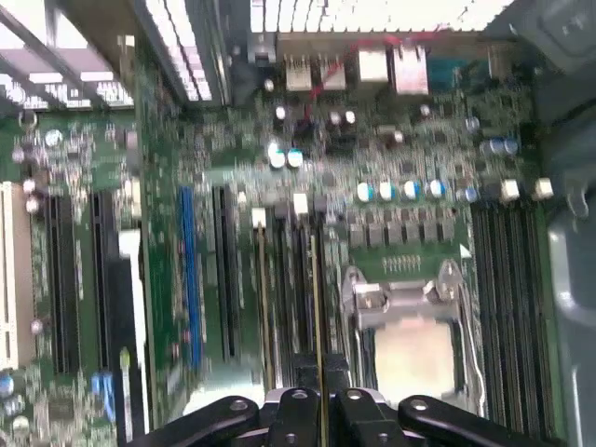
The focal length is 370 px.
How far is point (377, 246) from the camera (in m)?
0.20
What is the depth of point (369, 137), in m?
0.21
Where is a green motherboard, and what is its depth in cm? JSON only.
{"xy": [187, 186], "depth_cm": 19.3}
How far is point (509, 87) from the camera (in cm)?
21.8
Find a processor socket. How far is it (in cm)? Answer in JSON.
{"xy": [410, 345], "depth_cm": 19.7}
